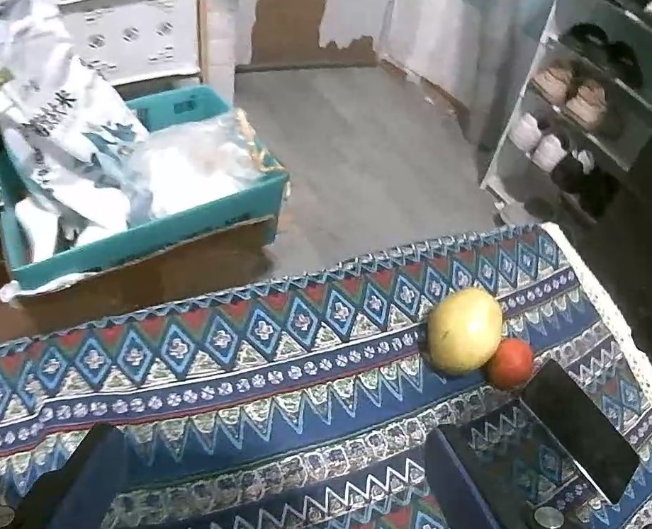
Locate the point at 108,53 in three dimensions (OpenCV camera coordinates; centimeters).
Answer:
(-32.3, -34.0, 55.9)

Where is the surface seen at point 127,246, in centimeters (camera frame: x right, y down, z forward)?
(-22.1, -2.4, 45.3)

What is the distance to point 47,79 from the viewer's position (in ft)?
1.426

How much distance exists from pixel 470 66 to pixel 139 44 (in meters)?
1.324

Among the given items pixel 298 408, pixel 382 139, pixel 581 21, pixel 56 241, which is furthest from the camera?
pixel 382 139

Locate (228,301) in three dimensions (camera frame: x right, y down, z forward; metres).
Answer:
(-0.084, 0.031, 0.366)

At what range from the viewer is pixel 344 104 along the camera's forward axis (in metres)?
1.484

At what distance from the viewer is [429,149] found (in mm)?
1379

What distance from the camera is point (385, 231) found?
105.7 cm

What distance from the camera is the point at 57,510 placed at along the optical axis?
0.061 metres

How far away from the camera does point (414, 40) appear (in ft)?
5.349

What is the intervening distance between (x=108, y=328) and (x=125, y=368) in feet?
0.129

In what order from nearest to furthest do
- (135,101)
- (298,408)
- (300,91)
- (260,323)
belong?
1. (298,408)
2. (260,323)
3. (135,101)
4. (300,91)

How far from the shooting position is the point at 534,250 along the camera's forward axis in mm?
490

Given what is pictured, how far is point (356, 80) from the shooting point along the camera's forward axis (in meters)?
1.648

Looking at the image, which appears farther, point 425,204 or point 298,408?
point 425,204

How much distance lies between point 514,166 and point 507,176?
51mm

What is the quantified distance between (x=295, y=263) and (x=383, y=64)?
1277 mm

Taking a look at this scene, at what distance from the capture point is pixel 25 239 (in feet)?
1.510

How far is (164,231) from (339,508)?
349 millimetres

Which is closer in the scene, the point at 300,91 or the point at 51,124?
the point at 51,124

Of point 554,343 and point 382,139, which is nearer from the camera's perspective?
point 554,343

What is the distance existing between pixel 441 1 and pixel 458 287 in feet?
4.922
